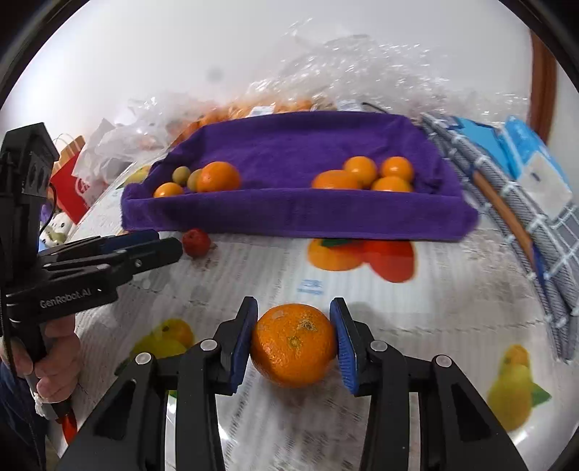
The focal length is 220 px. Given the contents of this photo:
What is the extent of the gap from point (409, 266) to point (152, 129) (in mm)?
404

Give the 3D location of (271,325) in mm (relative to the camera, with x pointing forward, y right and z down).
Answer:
(93, -10, 35)

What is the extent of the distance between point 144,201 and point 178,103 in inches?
10.43

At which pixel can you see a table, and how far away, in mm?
(415, 307), 125 mm

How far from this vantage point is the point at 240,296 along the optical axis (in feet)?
0.487

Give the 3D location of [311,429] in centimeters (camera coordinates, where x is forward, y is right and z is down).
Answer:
(8.6, 0.9, 9.4)

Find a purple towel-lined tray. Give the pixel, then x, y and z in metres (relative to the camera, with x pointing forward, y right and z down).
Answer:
[297, 214], at (0.162, 0.003, -0.024)

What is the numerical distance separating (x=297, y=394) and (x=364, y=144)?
276mm

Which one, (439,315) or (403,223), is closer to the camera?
(439,315)

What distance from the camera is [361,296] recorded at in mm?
137

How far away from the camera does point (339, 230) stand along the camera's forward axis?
0.163 metres

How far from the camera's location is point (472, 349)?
0.315 ft

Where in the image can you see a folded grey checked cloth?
(535,232)

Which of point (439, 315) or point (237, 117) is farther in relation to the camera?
point (237, 117)

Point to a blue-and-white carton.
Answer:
(532, 163)

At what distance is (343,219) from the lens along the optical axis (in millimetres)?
158

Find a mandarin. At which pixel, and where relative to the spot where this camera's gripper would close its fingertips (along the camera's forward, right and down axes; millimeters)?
(292, 344), offset (-43, -1, 4)

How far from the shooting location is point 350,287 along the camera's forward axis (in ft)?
0.469

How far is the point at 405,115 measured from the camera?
0.915ft

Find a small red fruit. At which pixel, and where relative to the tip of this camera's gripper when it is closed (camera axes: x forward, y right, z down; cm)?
(195, 242), offset (3.5, -7.8, -4.0)

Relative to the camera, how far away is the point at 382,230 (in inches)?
6.16

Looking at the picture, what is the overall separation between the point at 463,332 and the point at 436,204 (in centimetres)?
9.2

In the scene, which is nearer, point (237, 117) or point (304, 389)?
point (304, 389)
